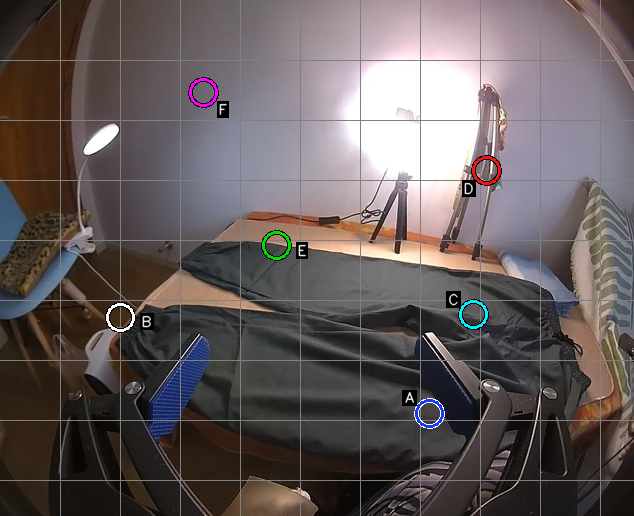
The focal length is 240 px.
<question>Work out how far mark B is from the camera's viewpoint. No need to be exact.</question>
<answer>766 millimetres</answer>
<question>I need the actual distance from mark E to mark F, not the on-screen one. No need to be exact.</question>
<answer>584 millimetres</answer>
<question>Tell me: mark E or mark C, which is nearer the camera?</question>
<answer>Mark C</answer>
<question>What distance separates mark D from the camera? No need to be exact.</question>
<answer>465 millimetres</answer>
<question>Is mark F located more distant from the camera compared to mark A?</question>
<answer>Yes</answer>
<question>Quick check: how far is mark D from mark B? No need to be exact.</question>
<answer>1359 millimetres</answer>
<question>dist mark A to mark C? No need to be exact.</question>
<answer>236 millimetres</answer>
